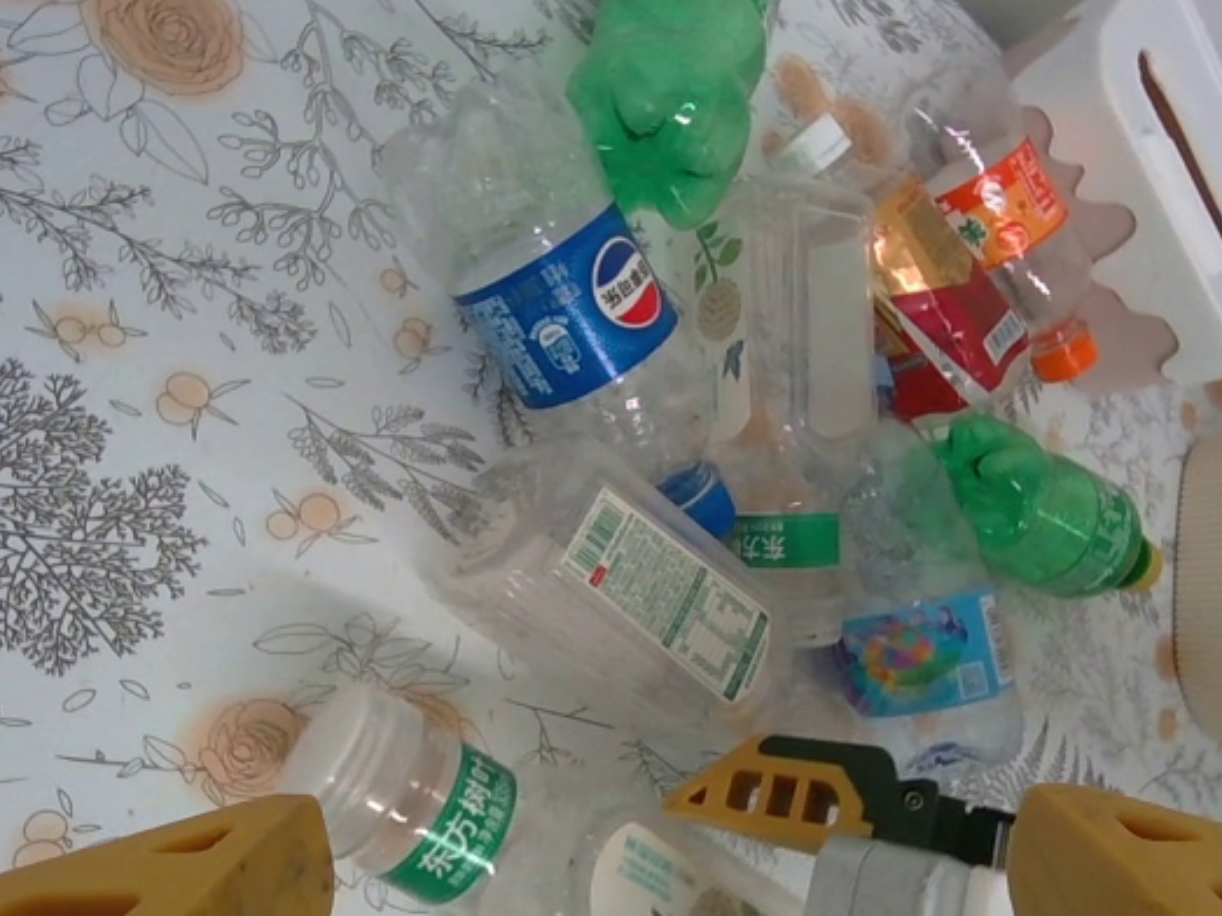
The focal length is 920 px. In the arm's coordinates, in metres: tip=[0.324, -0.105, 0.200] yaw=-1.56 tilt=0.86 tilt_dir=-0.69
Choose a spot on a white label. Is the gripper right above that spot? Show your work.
White label: pixel (662, 590)
Going straight down, the gripper lands at: (245, 733)
Offset right in the picture ≈ 0.096 m
Offset up in the picture ≈ 0.038 m
Picture right, in the arm's axes = (cos(yaw), sin(yaw)) = (cos(-1.56), sin(-1.56)) = (0.011, -1.000)
Picture up, in the arm's axes = (-sin(yaw), cos(yaw)) = (1.000, 0.011)
Move = offset right × picture right + offset up × picture up = 0.096 × (0.011, -1.000) + 0.038 × (1.000, 0.011) = (0.039, -0.096) m
Goal = tip + move = (0.324, -0.105) + (0.039, -0.096) = (0.363, -0.201) m
Distance to move = √(0.039² + (-0.096)²) = 0.104 m
Lined up (within 0.02 m)? 0.104 ≥ 0.02, so no
